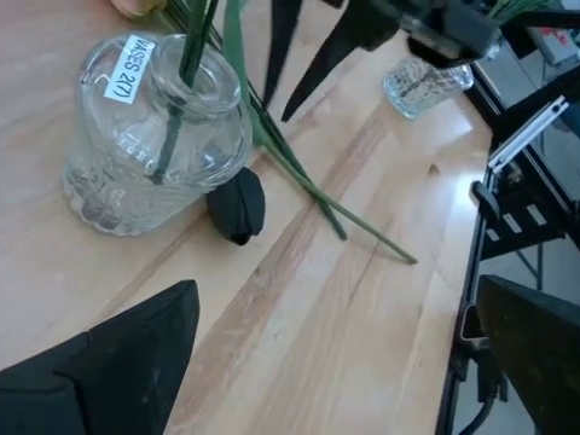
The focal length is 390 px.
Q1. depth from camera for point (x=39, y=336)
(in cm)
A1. I'd estimate 16.3 cm.

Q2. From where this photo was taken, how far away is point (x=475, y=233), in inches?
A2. Roughly 17.7 in from the viewpoint.

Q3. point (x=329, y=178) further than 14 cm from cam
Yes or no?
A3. Yes

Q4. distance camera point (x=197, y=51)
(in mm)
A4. The camera is 132 mm from point (x=197, y=51).

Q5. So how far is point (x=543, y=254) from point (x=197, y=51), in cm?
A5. roughly 287.5 cm

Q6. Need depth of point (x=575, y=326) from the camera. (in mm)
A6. That's 71 mm.

